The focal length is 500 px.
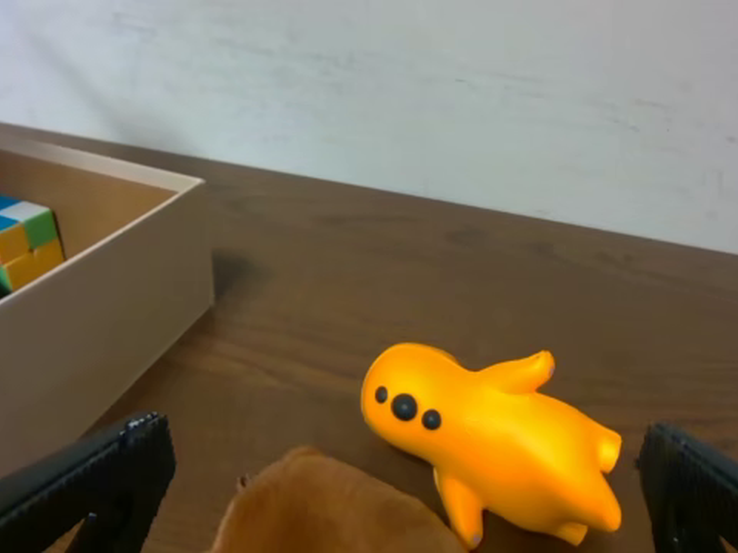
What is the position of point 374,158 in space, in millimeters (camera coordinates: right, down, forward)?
(7, -142, 605)

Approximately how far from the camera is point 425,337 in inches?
15.36

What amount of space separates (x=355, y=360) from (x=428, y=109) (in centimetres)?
32.7

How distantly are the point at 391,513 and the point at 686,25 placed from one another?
0.531 metres

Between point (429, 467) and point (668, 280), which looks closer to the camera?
point (429, 467)

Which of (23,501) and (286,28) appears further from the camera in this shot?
(286,28)

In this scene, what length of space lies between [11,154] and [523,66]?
46.2 cm

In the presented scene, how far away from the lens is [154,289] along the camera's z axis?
316 millimetres

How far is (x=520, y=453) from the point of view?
0.231 meters

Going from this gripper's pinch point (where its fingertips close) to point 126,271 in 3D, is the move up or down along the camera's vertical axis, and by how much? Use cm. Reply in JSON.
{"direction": "up", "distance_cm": 3.7}

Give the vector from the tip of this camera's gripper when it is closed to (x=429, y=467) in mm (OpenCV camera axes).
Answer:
(30, 78, 196)

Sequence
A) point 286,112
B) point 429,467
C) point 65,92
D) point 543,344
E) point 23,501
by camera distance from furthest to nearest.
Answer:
1. point 65,92
2. point 286,112
3. point 543,344
4. point 429,467
5. point 23,501

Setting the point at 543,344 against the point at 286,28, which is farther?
the point at 286,28

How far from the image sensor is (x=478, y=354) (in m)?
0.379

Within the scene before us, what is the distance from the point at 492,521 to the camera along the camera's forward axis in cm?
26.3

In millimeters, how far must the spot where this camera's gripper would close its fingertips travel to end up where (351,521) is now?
115

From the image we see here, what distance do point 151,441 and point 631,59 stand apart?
56.3cm

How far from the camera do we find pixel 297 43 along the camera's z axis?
552 millimetres

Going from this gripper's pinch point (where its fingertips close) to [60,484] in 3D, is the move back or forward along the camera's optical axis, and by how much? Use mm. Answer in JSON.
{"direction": "back", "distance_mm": 22}

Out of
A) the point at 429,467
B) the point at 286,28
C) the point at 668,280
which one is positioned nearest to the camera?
the point at 429,467

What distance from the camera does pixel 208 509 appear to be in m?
0.261

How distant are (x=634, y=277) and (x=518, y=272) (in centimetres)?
12.9

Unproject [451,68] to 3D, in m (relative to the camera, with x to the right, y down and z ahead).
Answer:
(0.089, -0.225, 0.532)

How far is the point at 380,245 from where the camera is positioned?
1.665 ft

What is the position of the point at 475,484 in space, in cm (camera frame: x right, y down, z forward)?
(5.4, 10.5, 24.8)

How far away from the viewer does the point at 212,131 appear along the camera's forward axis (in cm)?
62.7

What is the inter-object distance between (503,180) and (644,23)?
0.210 m
